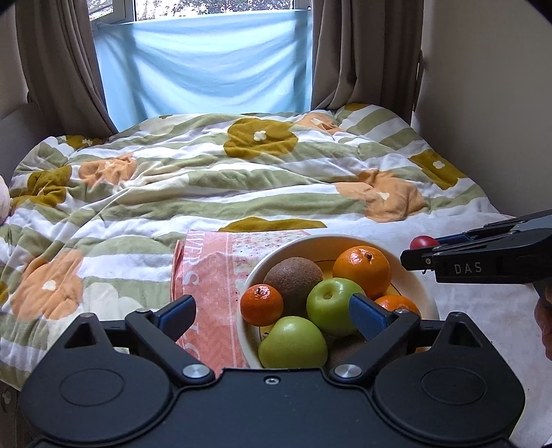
Of the surface at (170,103) and the surface at (322,45), the more remote from the camera is the surface at (170,103).
Of the surface at (414,190) and the surface at (287,114), the more remote from the camera is the surface at (287,114).
Of the surface at (429,216) and the surface at (298,62), the more remote from the camera is the surface at (298,62).
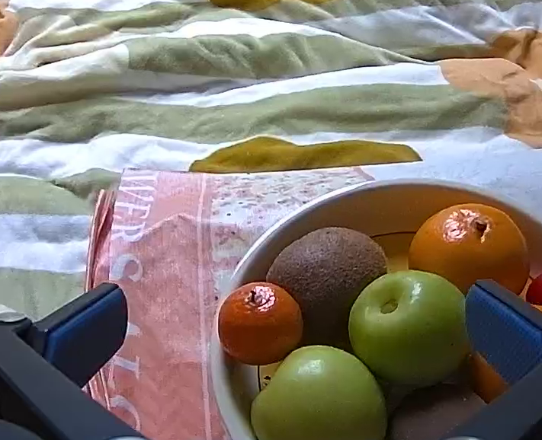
Of the surface at (304,79) and the surface at (331,200), the more remote from the camera is the surface at (304,79).
Of the surface at (524,322) and the surface at (279,194), the more remote from the camera is the surface at (279,194).
Of the surface at (277,154) and the surface at (460,331), the more remote from the camera is the surface at (277,154).
